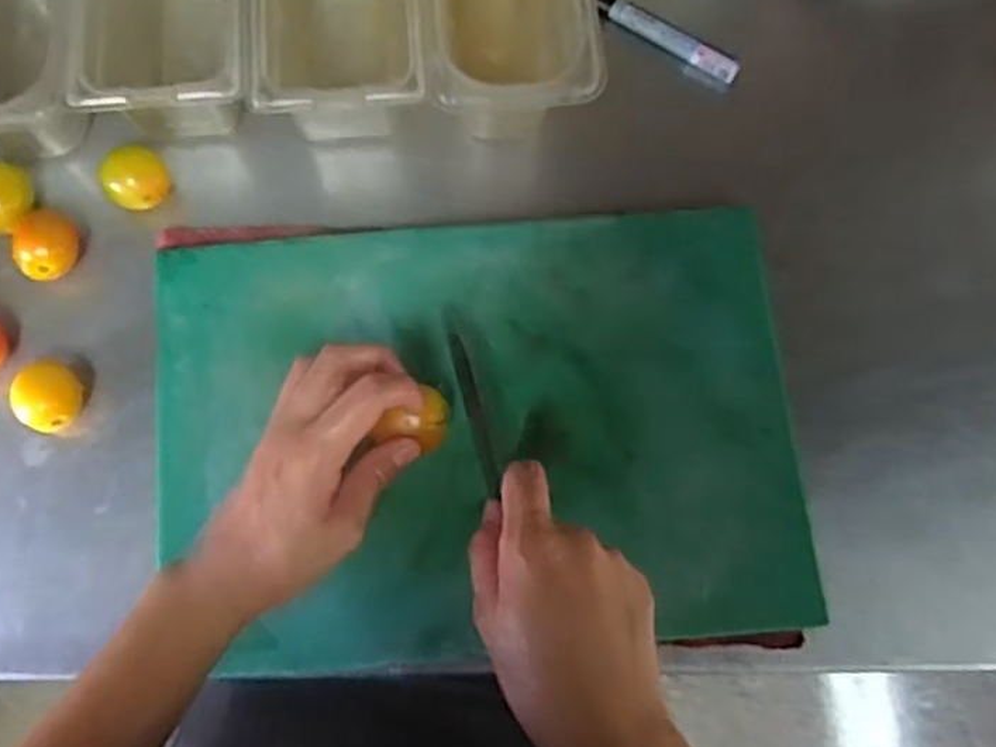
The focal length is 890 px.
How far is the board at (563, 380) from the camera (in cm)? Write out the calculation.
Edge pixels: (157, 442), (794, 442)
True span ≈ 39.1 cm
Span in the image = 794 − 157 = 637 px
Distance = focal length × true span / span in the image = 890 × 39.1 / 637 = 54.6 cm
